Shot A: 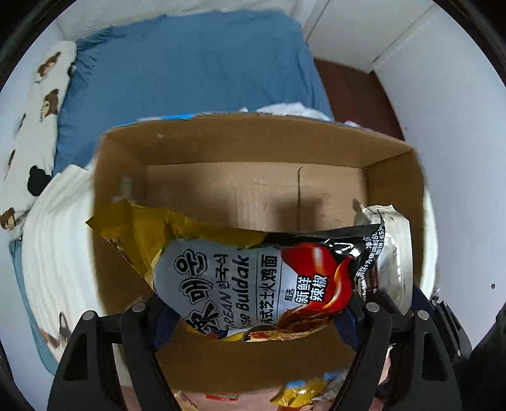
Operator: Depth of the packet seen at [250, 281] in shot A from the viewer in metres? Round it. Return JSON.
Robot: {"value_m": 0.08}
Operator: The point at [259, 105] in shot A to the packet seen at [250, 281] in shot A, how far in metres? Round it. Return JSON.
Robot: {"value_m": 0.66}
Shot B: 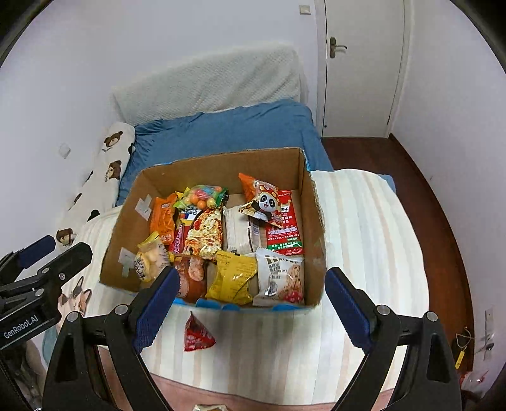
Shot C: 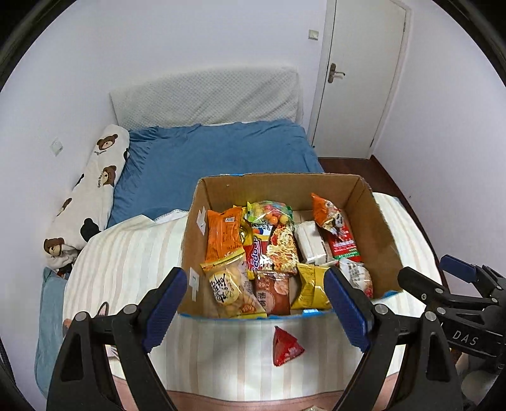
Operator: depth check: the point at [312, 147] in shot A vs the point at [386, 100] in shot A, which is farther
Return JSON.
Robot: {"value": "point at [386, 100] in shot A"}
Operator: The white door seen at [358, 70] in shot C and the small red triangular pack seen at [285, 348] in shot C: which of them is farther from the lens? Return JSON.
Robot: {"value": "white door"}
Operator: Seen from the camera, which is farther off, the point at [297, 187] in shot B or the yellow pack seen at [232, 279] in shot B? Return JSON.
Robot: {"value": "point at [297, 187] in shot B"}
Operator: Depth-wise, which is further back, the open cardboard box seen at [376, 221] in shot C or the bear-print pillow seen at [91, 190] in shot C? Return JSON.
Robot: {"value": "bear-print pillow"}
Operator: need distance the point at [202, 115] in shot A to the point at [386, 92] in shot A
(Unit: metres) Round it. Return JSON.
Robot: {"value_m": 2.19}
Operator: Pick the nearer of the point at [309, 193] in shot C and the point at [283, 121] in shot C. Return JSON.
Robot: {"value": "point at [309, 193] in shot C"}
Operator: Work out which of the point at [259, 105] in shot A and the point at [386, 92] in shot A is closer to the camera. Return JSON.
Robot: {"value": "point at [259, 105] in shot A"}
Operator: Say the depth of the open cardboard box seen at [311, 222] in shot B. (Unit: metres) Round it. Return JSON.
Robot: {"value_m": 0.28}
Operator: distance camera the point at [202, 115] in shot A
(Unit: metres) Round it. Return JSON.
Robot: {"value_m": 0.13}
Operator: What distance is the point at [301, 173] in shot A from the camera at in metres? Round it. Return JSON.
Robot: {"value_m": 0.24}
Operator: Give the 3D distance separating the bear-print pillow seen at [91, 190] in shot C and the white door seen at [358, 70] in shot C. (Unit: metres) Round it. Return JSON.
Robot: {"value_m": 2.23}
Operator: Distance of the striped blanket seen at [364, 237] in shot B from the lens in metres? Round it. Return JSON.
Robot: {"value_m": 0.31}
